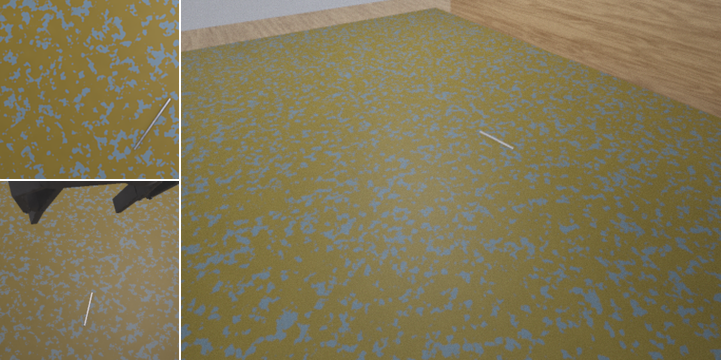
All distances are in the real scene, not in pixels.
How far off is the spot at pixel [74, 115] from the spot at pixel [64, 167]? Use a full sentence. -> The straight-line distance between the spot at pixel [64, 167] and the spot at pixel [74, 115] is 7.0 cm.
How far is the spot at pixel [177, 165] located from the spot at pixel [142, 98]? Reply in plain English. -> Straight-line distance, the spot at pixel [177, 165] to the spot at pixel [142, 98]: 9.1 cm.
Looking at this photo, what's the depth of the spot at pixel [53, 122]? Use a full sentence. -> The estimated depth of the spot at pixel [53, 122] from the camera is 43.3 cm.
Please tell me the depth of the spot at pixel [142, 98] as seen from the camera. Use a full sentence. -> In camera coordinates, the spot at pixel [142, 98] has a depth of 40.9 cm.
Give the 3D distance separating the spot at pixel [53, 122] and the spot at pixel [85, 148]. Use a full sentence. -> The actual distance between the spot at pixel [53, 122] and the spot at pixel [85, 148] is close to 5.6 cm.
